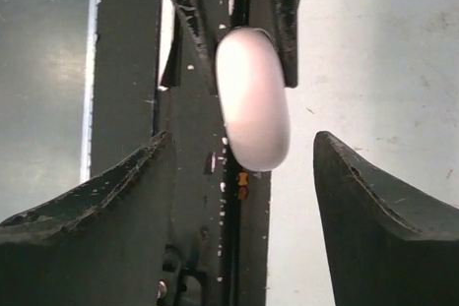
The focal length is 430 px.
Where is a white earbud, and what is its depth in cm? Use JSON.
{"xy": [248, 67], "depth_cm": 13.9}
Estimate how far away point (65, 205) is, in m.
0.085
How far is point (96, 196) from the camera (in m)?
0.089
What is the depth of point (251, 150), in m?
0.144
